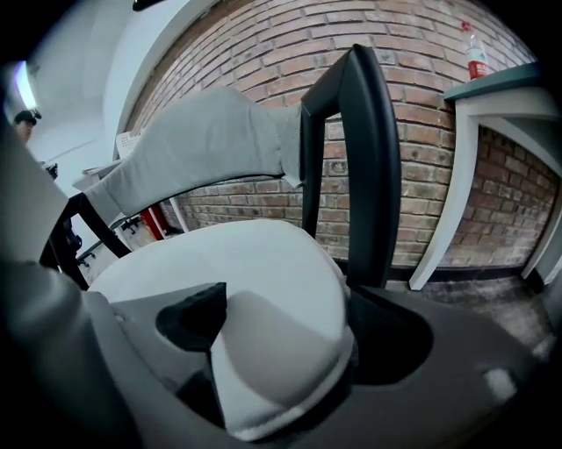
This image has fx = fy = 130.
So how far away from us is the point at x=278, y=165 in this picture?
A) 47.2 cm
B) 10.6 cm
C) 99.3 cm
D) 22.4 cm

D) 22.4 cm

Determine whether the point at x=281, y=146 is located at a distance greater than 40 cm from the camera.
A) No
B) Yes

A) No

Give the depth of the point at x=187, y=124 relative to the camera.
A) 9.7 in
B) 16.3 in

A) 9.7 in

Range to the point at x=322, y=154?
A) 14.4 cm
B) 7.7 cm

A) 14.4 cm

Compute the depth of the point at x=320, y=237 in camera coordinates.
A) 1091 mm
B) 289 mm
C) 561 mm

C) 561 mm

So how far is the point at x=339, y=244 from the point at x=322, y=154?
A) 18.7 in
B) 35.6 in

A) 18.7 in

